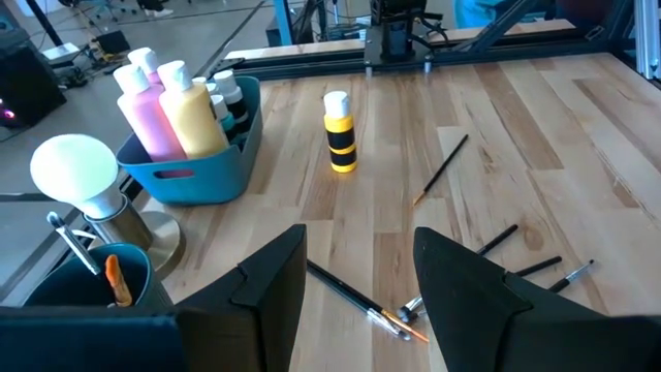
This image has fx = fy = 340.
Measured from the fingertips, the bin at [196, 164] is 302 millimeters away.
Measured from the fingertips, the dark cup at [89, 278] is 229 millimeters away.
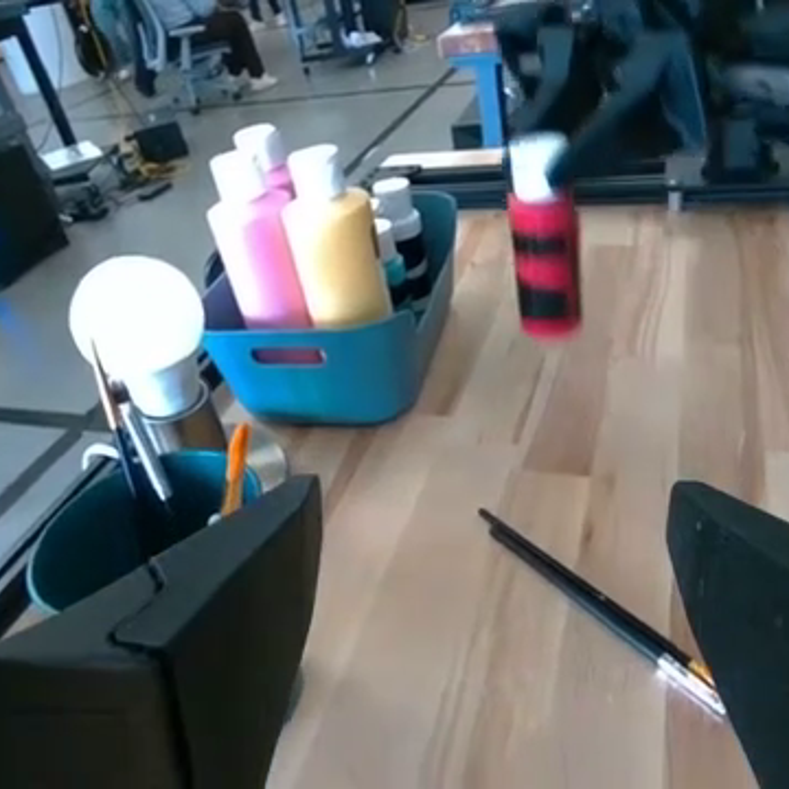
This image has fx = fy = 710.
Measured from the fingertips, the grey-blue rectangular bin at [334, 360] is 313 millimeters away.
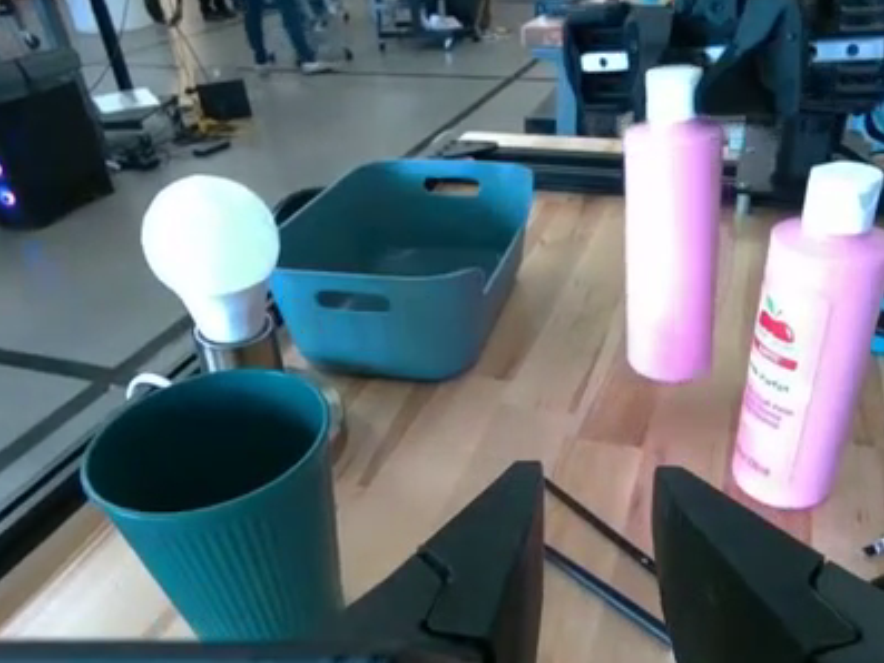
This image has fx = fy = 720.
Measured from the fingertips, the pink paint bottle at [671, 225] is 275 millimeters away.
